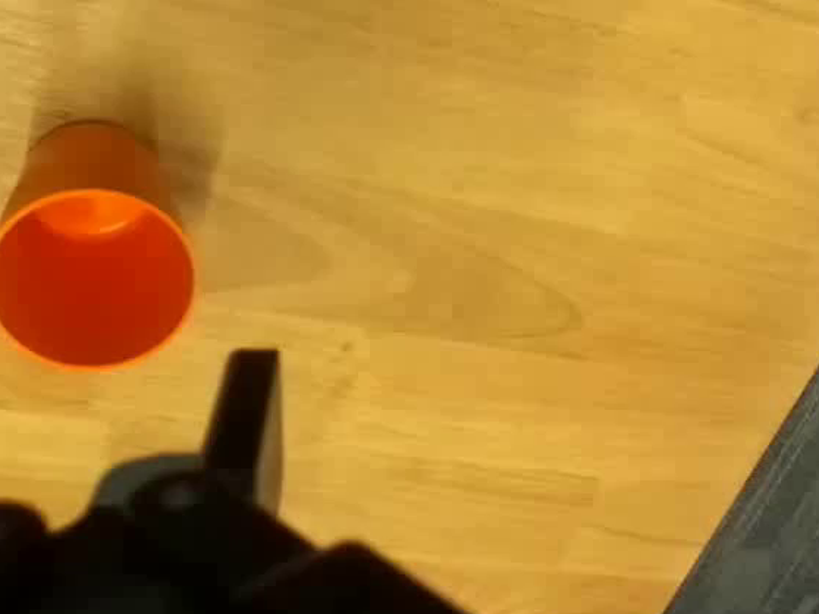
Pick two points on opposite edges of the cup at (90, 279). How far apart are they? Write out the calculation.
Actual size ≈ 10.1 cm
Endpoints: (68, 367), (130, 128)
Apparent size = √((130 - 68)² + (367 - 128)²) = 247 px
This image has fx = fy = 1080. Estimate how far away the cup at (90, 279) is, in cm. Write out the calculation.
Distance = focal length · actual size / apparent size = 1080 · 10.1 / 247 = 44.2 cm
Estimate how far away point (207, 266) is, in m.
0.493
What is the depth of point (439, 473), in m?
0.593
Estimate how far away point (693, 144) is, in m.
0.513
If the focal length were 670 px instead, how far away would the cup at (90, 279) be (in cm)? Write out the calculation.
Distance = focal length · actual size / apparent size = 670 · 10.1 / 247 = 27.4 cm
